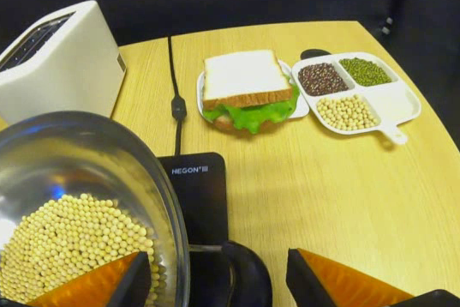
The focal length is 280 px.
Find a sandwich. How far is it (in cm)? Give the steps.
Pixel: (249, 91)
Opposite edges: (203, 91), (298, 91)
Apparent span = 298 − 203 = 95 px
Actual span ≈ 10.9 cm
Depth = focal length × actual span ÷ apparent span = 280 × 10.9 ÷ 95 = 32.1 cm
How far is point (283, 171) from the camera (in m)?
0.276
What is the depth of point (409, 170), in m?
0.242
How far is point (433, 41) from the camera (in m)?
0.526
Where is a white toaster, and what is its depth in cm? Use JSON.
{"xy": [55, 72], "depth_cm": 26.0}
